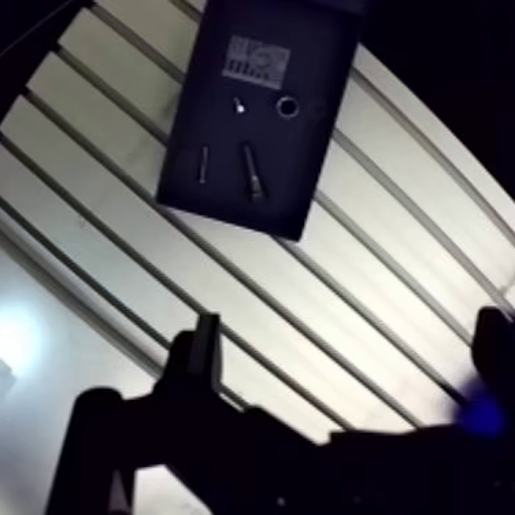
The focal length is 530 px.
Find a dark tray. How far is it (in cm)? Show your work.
Location: (274, 47)
Edge pixels: (186, 81), (334, 122)
Span in pixels = √((334 - 186)² + (122 - 81)²) = 154 px
Physical span ≈ 12.7 cm
Depth = focal length × physical span / span in pixels = 530 × 12.7 / 154 = 43.7 cm
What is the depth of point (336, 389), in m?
0.504
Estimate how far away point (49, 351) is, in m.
0.492
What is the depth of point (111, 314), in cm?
49.2
